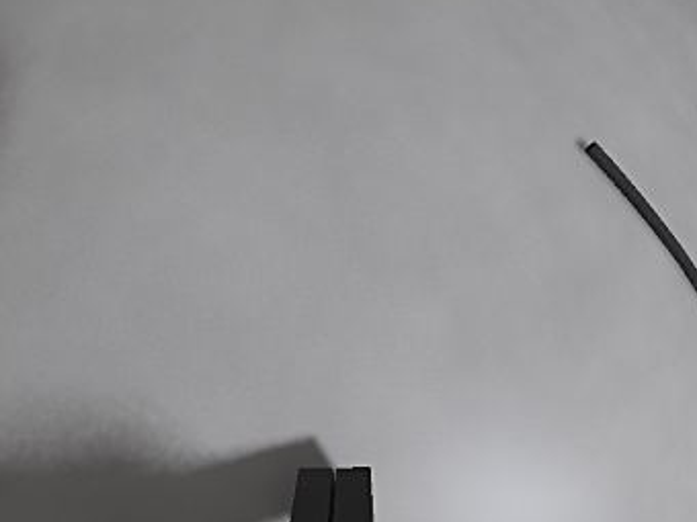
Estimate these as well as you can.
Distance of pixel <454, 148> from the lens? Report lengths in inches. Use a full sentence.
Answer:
The depth of pixel <454, 148> is 4.7 inches.
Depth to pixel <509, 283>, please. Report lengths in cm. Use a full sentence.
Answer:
The distance between the lens and pixel <509, 283> is 11.5 centimeters.
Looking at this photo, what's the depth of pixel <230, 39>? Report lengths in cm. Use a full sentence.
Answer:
From the lens, pixel <230, 39> is about 11.1 centimeters away.
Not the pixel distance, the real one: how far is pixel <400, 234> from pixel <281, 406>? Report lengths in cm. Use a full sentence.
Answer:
Pixel <400, 234> and pixel <281, 406> sit about 5.0 centimeters from each other.
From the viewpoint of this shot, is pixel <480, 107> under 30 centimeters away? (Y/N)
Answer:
Y.
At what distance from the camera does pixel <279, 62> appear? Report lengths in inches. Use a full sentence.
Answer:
Looking through the camera, pixel <279, 62> is about 4.4 inches away.
